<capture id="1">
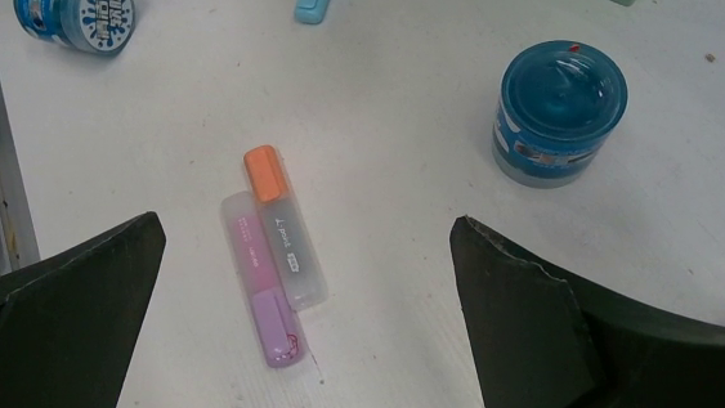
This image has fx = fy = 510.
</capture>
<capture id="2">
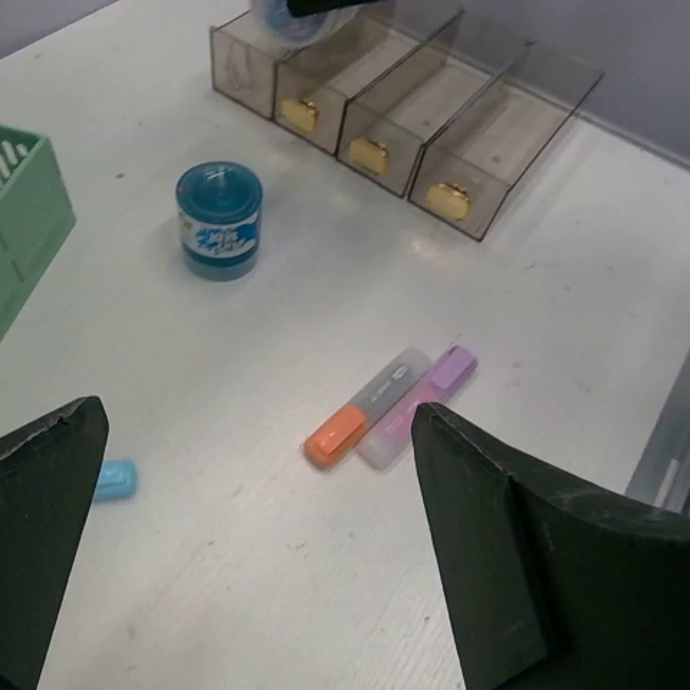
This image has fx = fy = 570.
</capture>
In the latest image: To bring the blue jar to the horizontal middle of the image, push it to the right.
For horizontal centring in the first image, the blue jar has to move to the left.
